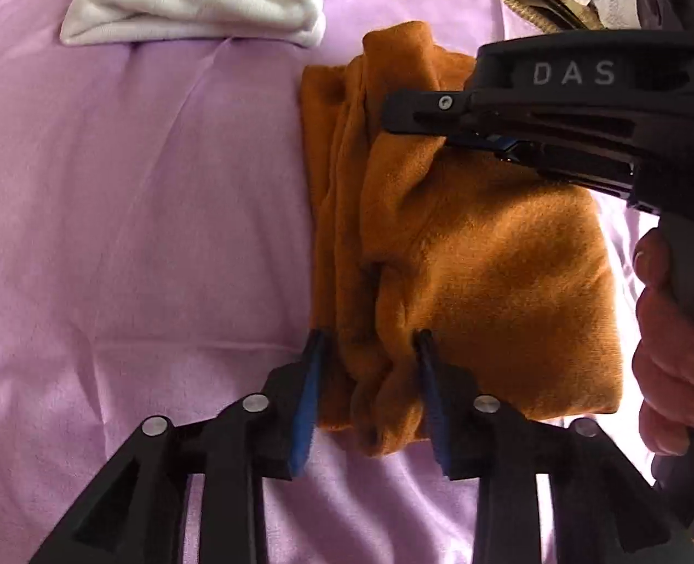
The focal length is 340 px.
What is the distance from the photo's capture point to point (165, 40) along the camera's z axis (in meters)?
0.14

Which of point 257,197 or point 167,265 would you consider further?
point 257,197

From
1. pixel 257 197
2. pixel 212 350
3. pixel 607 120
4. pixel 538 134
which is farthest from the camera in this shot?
pixel 257 197

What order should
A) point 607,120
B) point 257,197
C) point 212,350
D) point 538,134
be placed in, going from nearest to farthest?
point 607,120 → point 538,134 → point 212,350 → point 257,197

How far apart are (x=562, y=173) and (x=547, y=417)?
102 millimetres

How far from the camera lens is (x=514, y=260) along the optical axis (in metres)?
0.12

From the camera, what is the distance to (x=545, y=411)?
111 mm

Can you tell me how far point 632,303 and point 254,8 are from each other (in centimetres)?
38.8

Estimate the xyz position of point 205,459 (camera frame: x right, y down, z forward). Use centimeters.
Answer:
(-3.4, 4.3, 6.7)

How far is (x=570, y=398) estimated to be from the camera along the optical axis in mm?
109

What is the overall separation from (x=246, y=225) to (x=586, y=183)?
5.57 inches

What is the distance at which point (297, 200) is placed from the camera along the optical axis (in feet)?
0.45

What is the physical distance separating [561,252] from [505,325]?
4.0 centimetres

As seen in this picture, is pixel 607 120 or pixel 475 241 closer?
pixel 607 120

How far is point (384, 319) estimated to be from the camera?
0.11 m

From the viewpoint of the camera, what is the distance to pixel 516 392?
113 millimetres

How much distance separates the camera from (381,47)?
0.12 metres

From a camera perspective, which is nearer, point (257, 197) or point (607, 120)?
point (607, 120)

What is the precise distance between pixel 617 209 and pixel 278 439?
406 millimetres

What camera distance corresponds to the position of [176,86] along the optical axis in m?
0.13

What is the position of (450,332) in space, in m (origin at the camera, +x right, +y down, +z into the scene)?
(0.038, 0.019, 0.120)

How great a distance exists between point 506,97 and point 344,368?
0.10 m

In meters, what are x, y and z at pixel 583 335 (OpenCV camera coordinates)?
(0.096, 0.024, 0.112)
